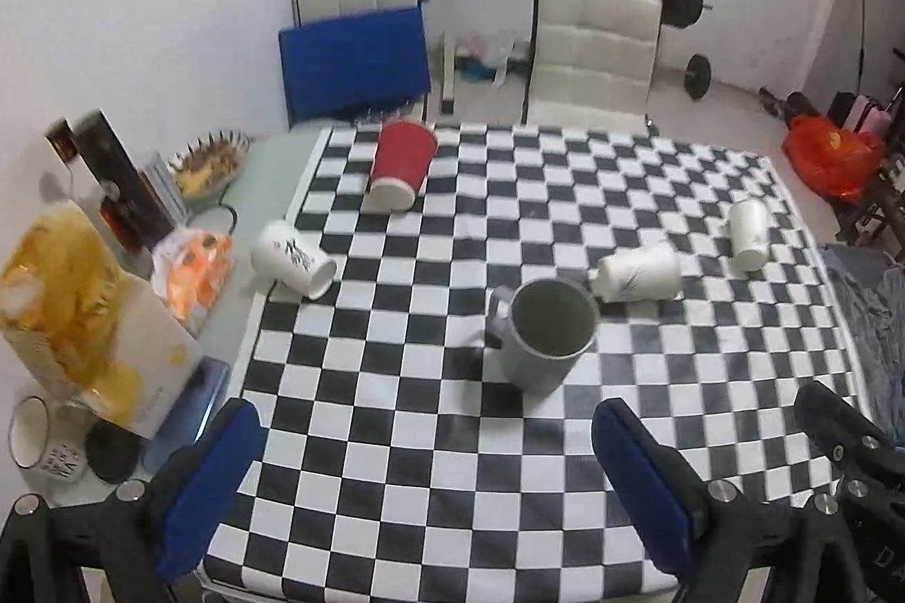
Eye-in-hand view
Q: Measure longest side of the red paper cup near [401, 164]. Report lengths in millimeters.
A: Along its longest axis, the red paper cup near [401, 164] measures 141 mm.
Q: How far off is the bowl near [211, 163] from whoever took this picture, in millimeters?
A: Looking through the camera, the bowl near [211, 163] is about 673 mm away.
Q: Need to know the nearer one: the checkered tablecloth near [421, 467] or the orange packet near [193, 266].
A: Comparing how far the checkered tablecloth near [421, 467] and the orange packet near [193, 266] are from the camera, the nearer is the checkered tablecloth.
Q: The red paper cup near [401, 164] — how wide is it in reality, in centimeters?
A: The width of the red paper cup near [401, 164] is 7.7 cm.
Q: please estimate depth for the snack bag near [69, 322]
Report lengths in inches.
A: Relative to the camera, the snack bag near [69, 322] sits at a depth of 10.9 in.
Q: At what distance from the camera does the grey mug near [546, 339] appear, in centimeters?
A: From where the picture was taken, the grey mug near [546, 339] is about 42.2 cm away.
